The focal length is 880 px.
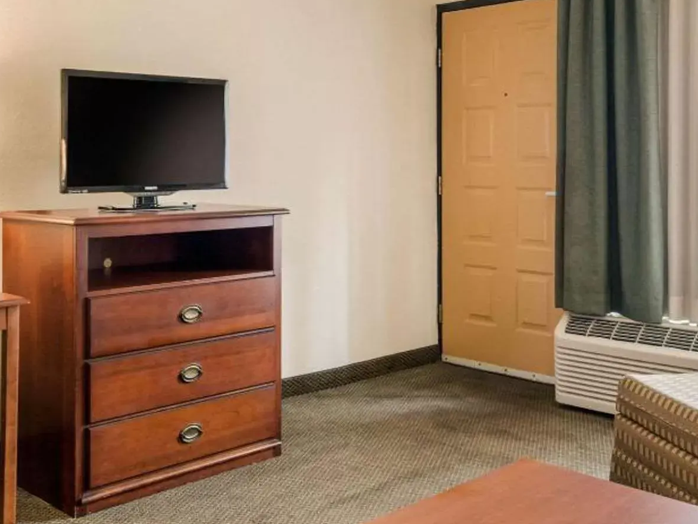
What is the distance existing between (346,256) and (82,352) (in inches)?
74.8

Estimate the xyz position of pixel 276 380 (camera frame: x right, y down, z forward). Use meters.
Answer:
(-0.29, 0.46, 3.49)

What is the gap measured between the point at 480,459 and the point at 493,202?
5.50ft

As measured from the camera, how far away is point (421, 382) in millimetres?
4604

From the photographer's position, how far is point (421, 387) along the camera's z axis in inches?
177

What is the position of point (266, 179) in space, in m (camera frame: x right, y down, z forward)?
(-0.39, -0.39, 4.12)

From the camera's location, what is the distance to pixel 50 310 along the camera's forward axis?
9.62 feet

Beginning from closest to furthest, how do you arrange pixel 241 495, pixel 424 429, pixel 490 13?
pixel 241 495 → pixel 424 429 → pixel 490 13

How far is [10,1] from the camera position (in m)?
3.22

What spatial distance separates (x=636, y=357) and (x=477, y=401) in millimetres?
770

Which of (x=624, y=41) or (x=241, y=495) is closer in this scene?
(x=241, y=495)

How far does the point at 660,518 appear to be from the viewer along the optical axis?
1.82 meters

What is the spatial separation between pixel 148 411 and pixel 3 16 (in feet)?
5.10

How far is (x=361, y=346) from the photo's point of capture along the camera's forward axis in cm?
465

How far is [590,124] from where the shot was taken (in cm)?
411

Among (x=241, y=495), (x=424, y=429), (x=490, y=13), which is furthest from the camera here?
(x=490, y=13)

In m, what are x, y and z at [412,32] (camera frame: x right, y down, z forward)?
(0.34, -1.26, 4.77)

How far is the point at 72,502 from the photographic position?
290 cm

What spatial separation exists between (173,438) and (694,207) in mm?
2444

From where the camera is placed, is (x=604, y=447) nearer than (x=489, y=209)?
Yes

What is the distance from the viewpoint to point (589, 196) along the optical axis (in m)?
4.11

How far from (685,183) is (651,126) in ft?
0.97

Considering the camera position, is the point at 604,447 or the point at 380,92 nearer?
the point at 604,447
